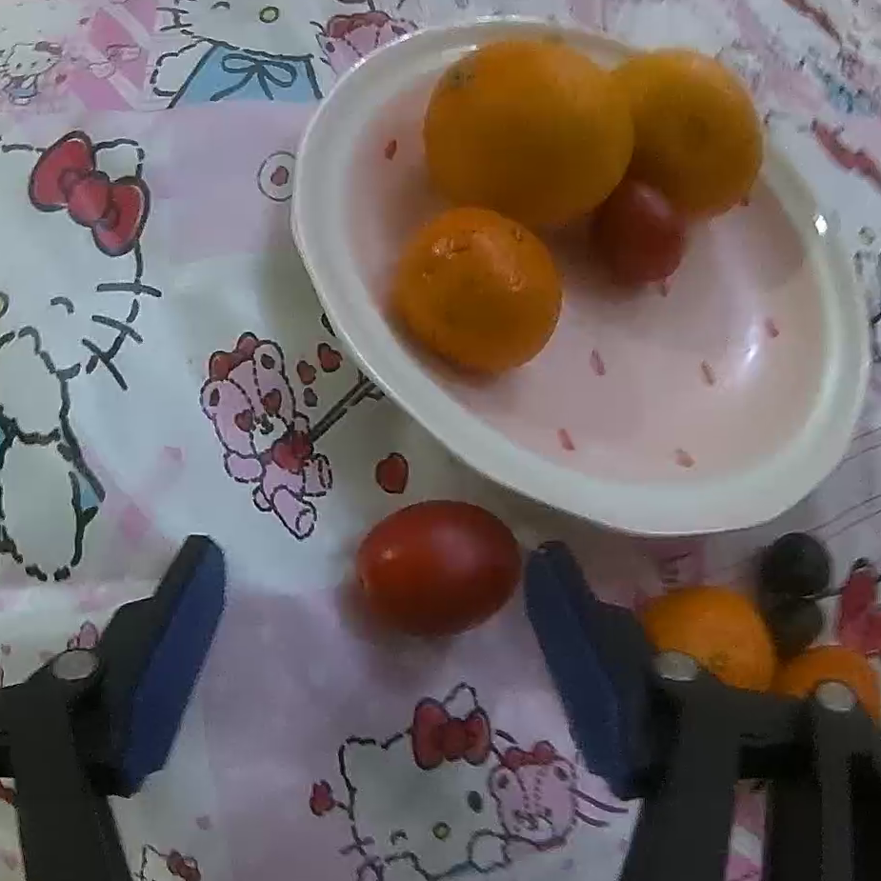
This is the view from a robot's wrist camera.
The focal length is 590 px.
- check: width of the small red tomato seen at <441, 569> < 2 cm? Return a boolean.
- False
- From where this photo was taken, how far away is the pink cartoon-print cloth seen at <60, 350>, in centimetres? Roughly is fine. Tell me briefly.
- I'd say 13 cm.
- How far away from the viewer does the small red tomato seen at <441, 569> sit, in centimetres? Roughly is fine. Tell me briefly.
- Maybe 13 cm.
